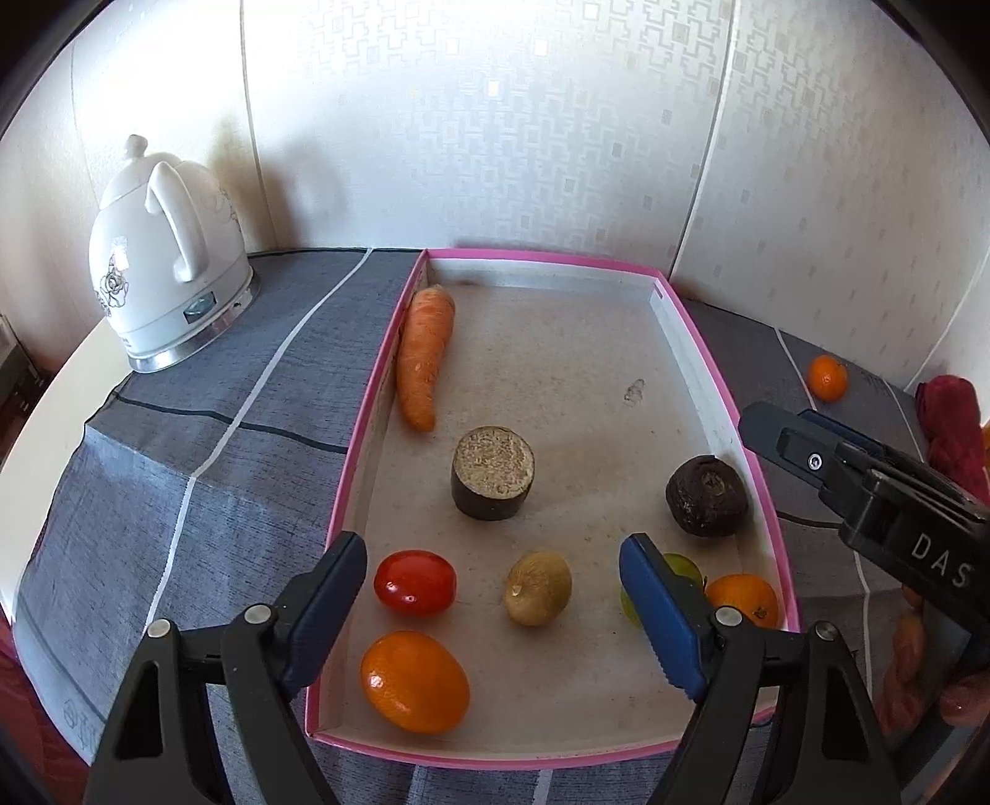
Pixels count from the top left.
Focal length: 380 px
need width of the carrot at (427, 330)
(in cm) It's about 2.4 cm across.
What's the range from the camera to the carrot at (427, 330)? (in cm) 20.4 cm, roughly.
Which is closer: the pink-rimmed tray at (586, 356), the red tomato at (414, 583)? It looks like the red tomato is nearer.
